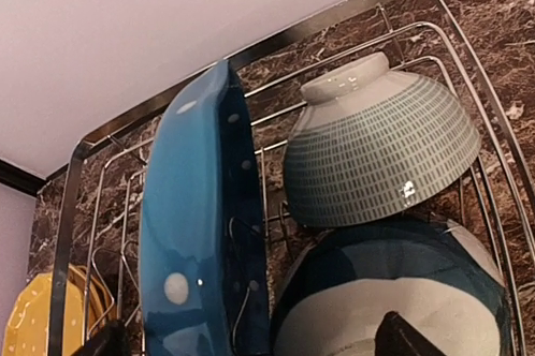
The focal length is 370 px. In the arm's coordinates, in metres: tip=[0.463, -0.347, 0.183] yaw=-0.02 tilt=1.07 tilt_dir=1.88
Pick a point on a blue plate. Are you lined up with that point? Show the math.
Blue plate: pixel (203, 253)
Spot straight below the gripper: (254, 337)
Offset right in the picture ≈ 0.001 m
Offset up in the picture ≈ 0.019 m
Picture right, in the arm's axes = (cos(yaw), sin(yaw)) = (cos(-0.02), sin(-0.02)) = (1.000, -0.020)
Picture up, in the arm's axes = (-sin(yaw), cos(yaw)) = (0.020, 1.000)
Move = offset right × picture right + offset up × picture up = 0.001 × (1.000, -0.020) + 0.019 × (0.020, 1.000) = (0.001, 0.019) m
Target = tip + move = (0.463, -0.347) + (0.001, 0.019) = (0.464, -0.328) m
Distance to move = √(0.001² + 0.019²) = 0.019 m
Lined up (within 0.02 m)? 0.019 < 0.02, so yes
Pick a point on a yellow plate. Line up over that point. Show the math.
Yellow plate: pixel (24, 353)
Spot straight below the gripper: (254, 337)
Offset right in the picture ≈ -0.401 m
Offset up in the picture ≈ -0.037 m
Picture right, in the arm's axes = (cos(yaw), sin(yaw)) = (cos(-0.02), sin(-0.02)) = (1.000, -0.020)
Picture up, in the arm's axes = (-sin(yaw), cos(yaw)) = (0.020, 1.000)
Move = offset right × picture right + offset up × picture up = -0.401 × (1.000, -0.020) + (-0.037) × (0.020, 1.000) = (-0.402, -0.029) m
Target = tip + move = (0.463, -0.347) + (-0.402, -0.029) = (0.061, -0.376) m
Distance to move = √((-0.402)² + (-0.029)²) = 0.403 m
Lined up already (within 0.02 m)? 0.403 ≥ 0.02, so no
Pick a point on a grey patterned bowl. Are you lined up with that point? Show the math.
Grey patterned bowl: pixel (381, 138)
Spot straight below the gripper: (254, 337)
Offset right in the picture ≈ 0.039 m
Offset up in the picture ≈ 0.075 m
Picture right, in the arm's axes = (cos(yaw), sin(yaw)) = (cos(-0.02), sin(-0.02)) = (1.000, -0.020)
Picture up, in the arm's axes = (-sin(yaw), cos(yaw)) = (0.020, 1.000)
Move = offset right × picture right + offset up × picture up = 0.039 × (1.000, -0.020) + 0.075 × (0.020, 1.000) = (0.041, 0.074) m
Target = tip + move = (0.463, -0.347) + (0.041, 0.074) = (0.504, -0.273) m
Distance to move = √(0.041² + 0.074²) = 0.085 m
Lined up (within 0.02 m)? 0.085 ≥ 0.02, so no
